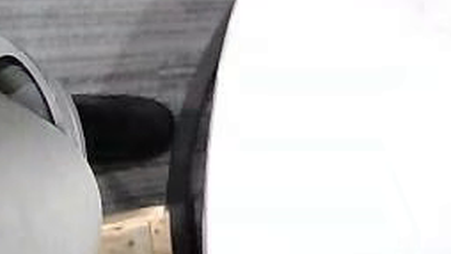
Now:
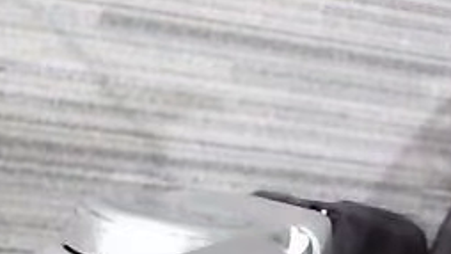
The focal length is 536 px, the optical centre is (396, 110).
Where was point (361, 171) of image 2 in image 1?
[86, 66]
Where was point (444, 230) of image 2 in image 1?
[189, 102]
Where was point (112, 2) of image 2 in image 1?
out of view
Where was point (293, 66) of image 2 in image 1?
out of view
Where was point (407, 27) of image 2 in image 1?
out of view
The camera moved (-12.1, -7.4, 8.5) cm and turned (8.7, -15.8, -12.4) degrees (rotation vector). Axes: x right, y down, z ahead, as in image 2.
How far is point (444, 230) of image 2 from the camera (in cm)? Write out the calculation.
Same point in image 1: (189, 102)
Lens distortion: small
Without the rotation = (189, 102) rotated by (-8.7, 15.8, 12.4) degrees = (342, 155)
Shift in x = 342 - 444 = -102 px
Pixels from centre = 342 - 396 = -54 px
Depth = (focal length * move right - pixels from centre * move ahead) / shift = (536 * (-12.1) - (-54) * 8.5) / (-102) = (-6485.6 - (-459)) / (-102) = -6026.6 / (-102) = 59.1 cm
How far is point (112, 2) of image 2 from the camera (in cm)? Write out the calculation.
Same point in image 1: out of view, so can't triangulate
Depth: about 58.1 cm
